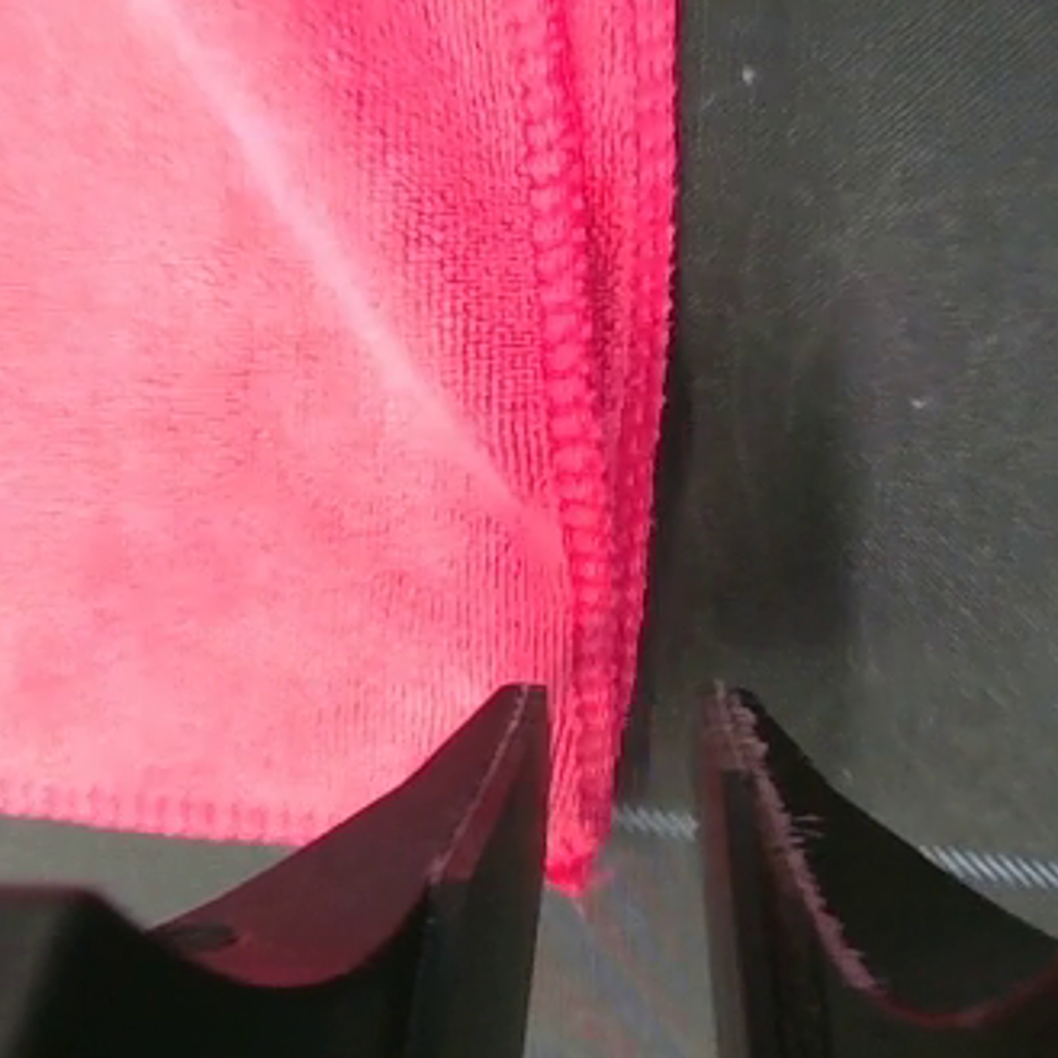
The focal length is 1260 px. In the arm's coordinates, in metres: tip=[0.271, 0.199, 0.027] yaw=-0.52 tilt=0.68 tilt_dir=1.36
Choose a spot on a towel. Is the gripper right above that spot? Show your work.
Towel: at (94, 287)
Where the gripper would land: (630, 708)
Error right in the image ≈ -0.070 m
Error up in the image ≈ 0.050 m
Image right, in the arm's axes = (cos(yaw), sin(yaw)) = (cos(-0.52), sin(-0.52)) = (0.868, -0.497)
Image up, in the arm's axes = (-sin(yaw), cos(yaw)) = (0.497, 0.868)
Move = error right * image right + error up * image up = -0.070 * (0.868, -0.497) + 0.050 * (0.497, 0.868) = (-0.036, 0.078) m
New position = tip + move = (0.271, 0.199) + (-0.036, 0.078) = (0.235, 0.277) m
Length of the move = sqrt((-0.036)^2 + 0.078^2) = 0.086 m
Lined up (within 0.02 m)? 0.086 >= 0.02, so no
